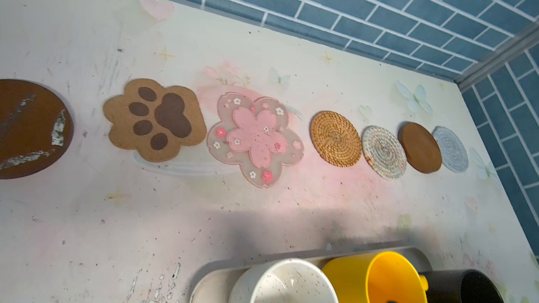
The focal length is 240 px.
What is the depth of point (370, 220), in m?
0.393
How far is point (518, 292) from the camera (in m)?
0.470
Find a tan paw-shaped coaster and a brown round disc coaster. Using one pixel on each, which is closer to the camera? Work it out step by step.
Tan paw-shaped coaster: at (154, 115), depth ≈ 32.0 cm
Brown round disc coaster: at (3, 125), depth ≈ 25.3 cm
Comparison: 25.3 < 32.0
Closer: brown round disc coaster
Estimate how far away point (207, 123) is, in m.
0.347
